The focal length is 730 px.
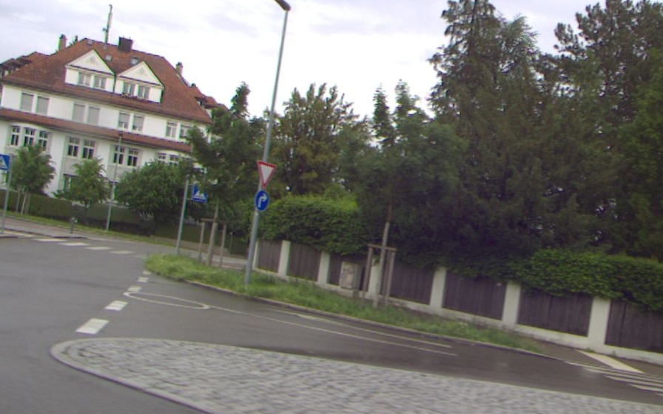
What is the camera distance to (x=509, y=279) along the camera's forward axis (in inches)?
876

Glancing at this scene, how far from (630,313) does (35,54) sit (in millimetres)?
67288

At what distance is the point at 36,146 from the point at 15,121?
910 cm

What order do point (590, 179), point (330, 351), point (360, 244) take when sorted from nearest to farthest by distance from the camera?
1. point (330, 351)
2. point (590, 179)
3. point (360, 244)

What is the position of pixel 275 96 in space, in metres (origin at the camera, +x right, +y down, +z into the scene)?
(-1.53, -3.01, 21.60)

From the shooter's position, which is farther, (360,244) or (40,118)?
(40,118)

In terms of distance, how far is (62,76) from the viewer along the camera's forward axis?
7301 cm

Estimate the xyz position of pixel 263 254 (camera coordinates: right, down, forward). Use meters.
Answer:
(-2.90, 2.03, 32.57)

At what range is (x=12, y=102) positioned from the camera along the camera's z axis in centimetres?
7052

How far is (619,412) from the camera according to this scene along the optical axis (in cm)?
1029

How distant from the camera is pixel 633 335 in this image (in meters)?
20.5

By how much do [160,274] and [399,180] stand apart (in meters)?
8.47

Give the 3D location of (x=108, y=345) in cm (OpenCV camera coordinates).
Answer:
(-285, 174, 990)

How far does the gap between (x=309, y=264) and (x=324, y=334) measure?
14.6 metres

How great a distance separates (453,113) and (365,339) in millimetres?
9939

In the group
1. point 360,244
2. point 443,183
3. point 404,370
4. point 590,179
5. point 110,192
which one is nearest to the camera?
point 404,370

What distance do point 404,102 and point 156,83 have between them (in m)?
57.6

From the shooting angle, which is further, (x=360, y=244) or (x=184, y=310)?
(x=360, y=244)

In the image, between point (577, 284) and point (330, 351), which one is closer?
point (330, 351)

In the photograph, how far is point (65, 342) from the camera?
989 cm

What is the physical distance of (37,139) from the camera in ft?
231

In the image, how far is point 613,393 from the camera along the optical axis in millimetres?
12745

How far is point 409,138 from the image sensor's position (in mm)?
19650
